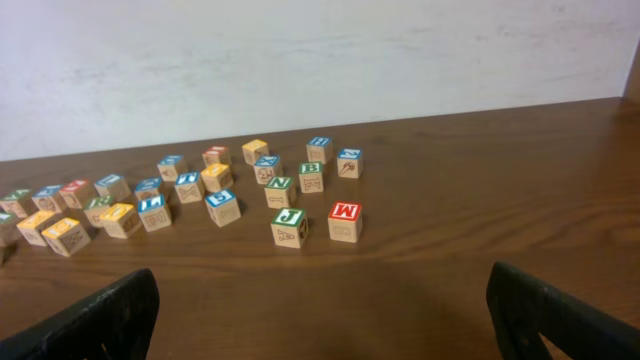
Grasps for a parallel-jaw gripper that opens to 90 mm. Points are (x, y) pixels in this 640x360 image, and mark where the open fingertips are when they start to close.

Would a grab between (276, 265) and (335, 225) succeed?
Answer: No

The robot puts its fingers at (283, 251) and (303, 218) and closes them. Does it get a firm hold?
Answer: Yes

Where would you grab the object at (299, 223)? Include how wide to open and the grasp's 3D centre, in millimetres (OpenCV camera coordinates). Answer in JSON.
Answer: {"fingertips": [[263, 255], [318, 215]], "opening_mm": 80, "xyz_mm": [-26, 61, 353]}

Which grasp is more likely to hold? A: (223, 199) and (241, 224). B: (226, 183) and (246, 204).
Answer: A

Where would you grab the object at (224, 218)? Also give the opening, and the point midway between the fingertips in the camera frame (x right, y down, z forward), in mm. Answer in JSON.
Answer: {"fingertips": [[204, 223], [245, 205]], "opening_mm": 53, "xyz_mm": [-112, 44, 399]}

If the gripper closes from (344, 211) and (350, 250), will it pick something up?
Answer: Yes

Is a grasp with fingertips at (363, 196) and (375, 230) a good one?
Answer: No

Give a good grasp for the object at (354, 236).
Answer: [[324, 225], [371, 232]]

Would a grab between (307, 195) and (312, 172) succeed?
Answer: Yes

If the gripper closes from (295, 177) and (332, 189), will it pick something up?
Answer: Yes

